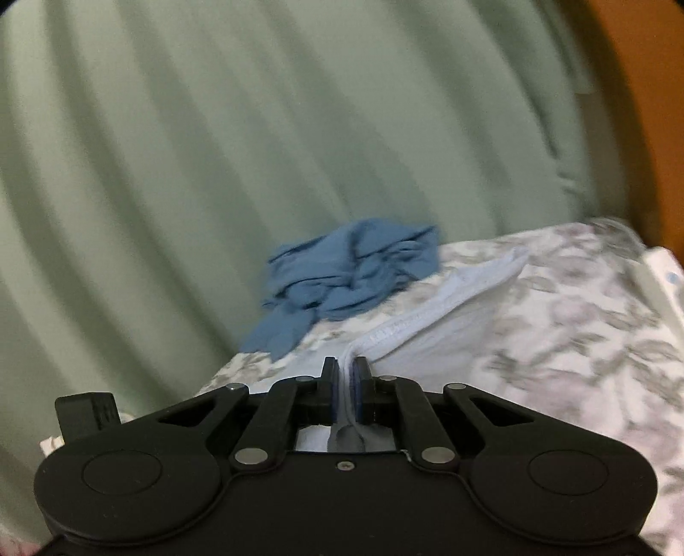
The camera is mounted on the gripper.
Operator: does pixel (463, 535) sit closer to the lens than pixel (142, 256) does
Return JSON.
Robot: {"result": true}
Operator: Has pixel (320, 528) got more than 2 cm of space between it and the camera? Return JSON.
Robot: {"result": true}
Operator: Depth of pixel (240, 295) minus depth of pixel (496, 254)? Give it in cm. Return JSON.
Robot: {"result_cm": 23.0}
